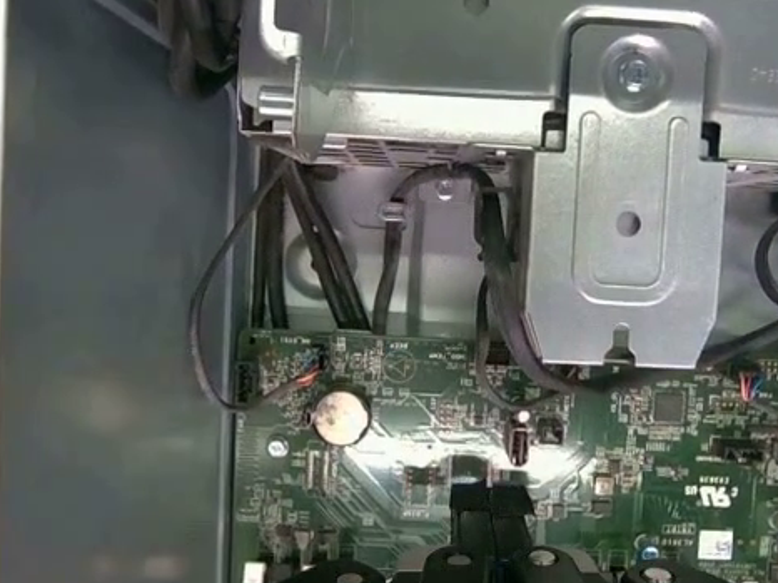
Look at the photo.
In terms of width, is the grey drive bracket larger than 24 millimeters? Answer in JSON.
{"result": true}
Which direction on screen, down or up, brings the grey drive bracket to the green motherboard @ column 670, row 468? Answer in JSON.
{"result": "down"}
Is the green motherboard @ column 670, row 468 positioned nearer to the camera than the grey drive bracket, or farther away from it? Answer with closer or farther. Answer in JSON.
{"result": "farther"}
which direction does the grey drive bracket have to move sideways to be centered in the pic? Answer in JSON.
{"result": "left"}
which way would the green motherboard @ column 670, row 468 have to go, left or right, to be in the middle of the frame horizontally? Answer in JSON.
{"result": "left"}
